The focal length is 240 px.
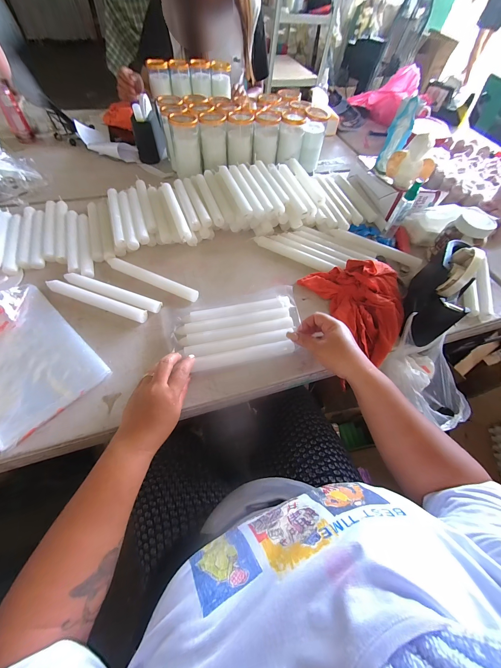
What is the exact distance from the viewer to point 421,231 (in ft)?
1.88

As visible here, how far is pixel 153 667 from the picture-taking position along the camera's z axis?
0.18 metres

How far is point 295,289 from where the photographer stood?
495 millimetres

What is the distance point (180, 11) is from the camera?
0.90 m

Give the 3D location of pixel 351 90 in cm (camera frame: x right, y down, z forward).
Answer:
(65.0, -156.5, 157.1)

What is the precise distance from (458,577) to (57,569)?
34.7 cm

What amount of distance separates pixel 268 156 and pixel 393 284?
1.664ft

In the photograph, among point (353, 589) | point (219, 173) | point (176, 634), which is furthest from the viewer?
point (219, 173)

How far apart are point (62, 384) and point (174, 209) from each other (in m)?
0.41

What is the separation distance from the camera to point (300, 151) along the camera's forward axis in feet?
2.29

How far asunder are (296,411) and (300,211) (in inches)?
17.42

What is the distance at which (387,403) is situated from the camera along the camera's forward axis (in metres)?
0.32

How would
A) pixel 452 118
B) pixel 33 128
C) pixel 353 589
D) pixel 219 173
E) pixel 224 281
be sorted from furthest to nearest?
pixel 452 118 > pixel 33 128 > pixel 219 173 > pixel 224 281 > pixel 353 589

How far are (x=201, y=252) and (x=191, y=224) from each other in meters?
0.06

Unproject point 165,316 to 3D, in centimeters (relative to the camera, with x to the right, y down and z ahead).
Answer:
(-15.8, -3.2, 45.2)

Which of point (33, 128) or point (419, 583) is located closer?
point (419, 583)

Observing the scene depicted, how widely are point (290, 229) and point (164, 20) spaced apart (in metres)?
1.11

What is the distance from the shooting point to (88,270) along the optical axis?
48.7cm

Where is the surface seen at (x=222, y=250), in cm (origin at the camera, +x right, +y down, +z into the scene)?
(-6.3, -18.8, 55.2)

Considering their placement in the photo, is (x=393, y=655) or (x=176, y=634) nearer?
(x=393, y=655)

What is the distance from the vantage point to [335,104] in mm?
1036

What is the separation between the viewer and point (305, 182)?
650 millimetres

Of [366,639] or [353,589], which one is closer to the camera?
[366,639]
